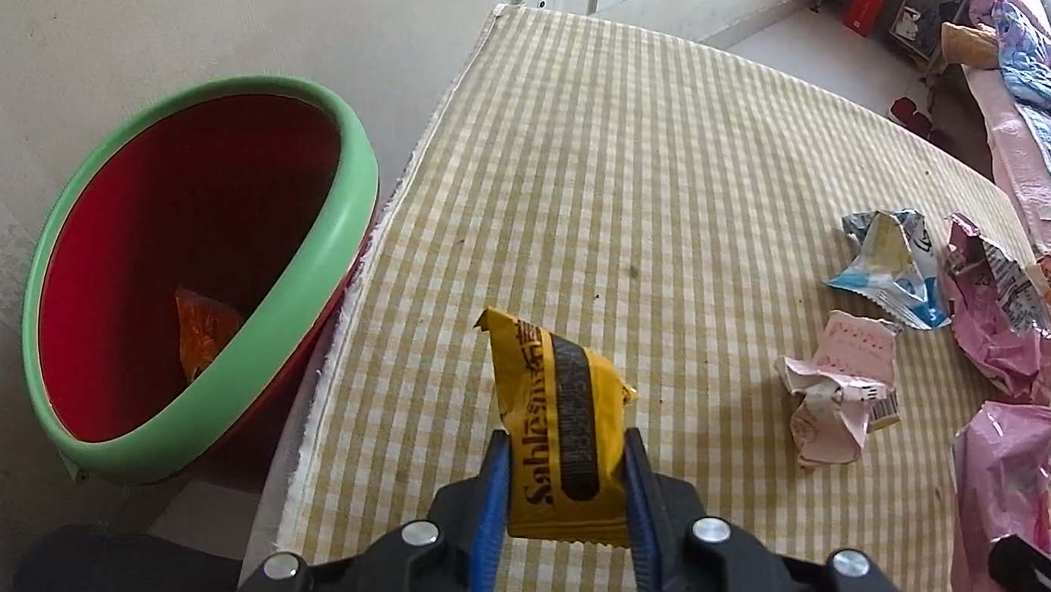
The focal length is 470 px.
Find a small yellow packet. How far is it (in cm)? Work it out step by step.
Location: (564, 395)
Opposite edges: (546, 538), (557, 336)
Span in pixels = sqrt((557 - 546)**2 + (538 - 336)**2) = 202 px
Physical span ~ 5.2 cm
Depth = focal length * physical span / span in pixels = 470 * 5.2 / 202 = 12.1 cm
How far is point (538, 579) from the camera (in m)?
0.15
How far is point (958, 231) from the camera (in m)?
0.22
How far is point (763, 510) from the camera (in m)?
0.16
